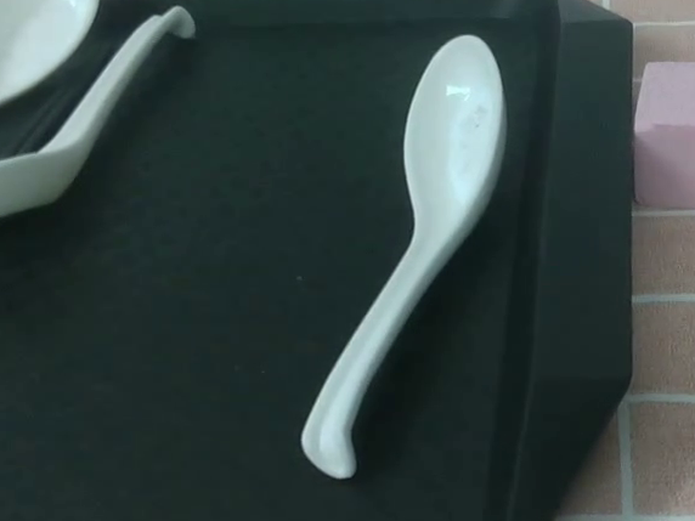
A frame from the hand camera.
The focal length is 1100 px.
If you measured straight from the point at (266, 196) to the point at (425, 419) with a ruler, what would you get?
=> roughly 12.6 cm
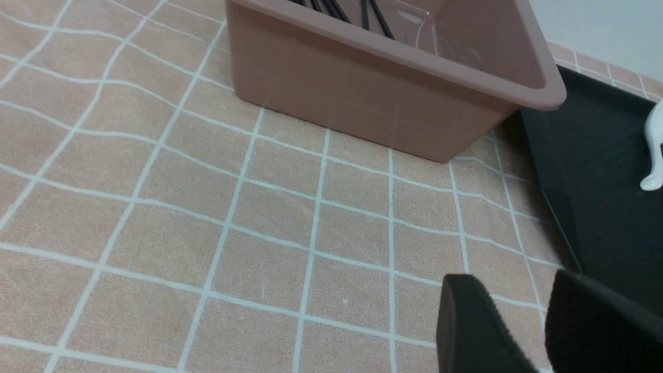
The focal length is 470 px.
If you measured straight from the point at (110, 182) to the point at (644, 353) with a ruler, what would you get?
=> roughly 22.9 cm
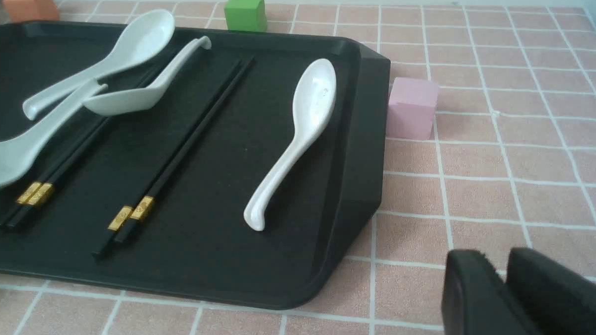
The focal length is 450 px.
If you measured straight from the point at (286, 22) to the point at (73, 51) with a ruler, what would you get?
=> roughly 23.1 cm
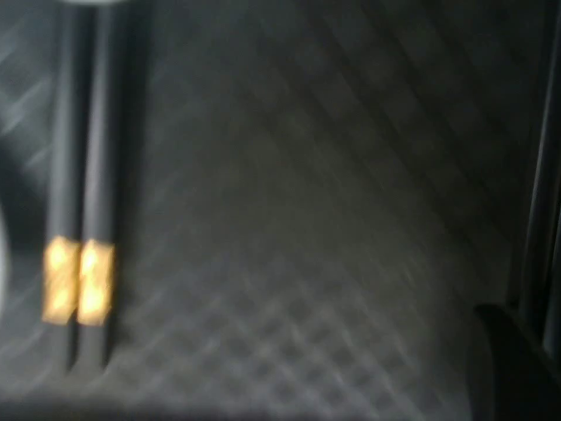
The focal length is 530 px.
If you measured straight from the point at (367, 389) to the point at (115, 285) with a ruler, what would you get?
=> roughly 7.8 cm
